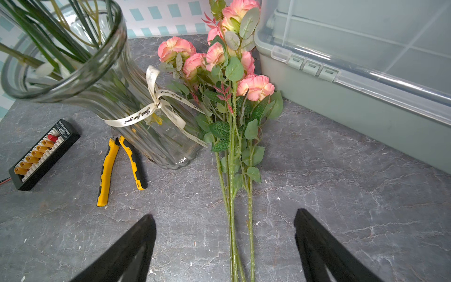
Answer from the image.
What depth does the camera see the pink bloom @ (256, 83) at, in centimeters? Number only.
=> 25.6
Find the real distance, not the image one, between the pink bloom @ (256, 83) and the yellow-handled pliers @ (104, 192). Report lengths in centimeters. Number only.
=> 32.7
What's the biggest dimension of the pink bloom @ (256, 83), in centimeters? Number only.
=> 6.4
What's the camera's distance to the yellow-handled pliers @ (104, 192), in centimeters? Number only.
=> 29.2
